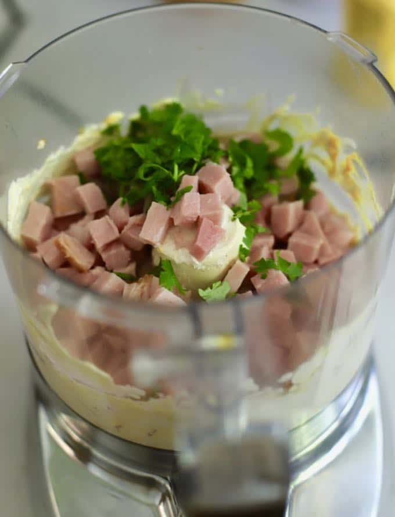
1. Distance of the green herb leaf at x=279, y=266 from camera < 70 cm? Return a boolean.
True
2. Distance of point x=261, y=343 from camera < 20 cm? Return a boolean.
False
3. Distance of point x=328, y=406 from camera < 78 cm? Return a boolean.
True
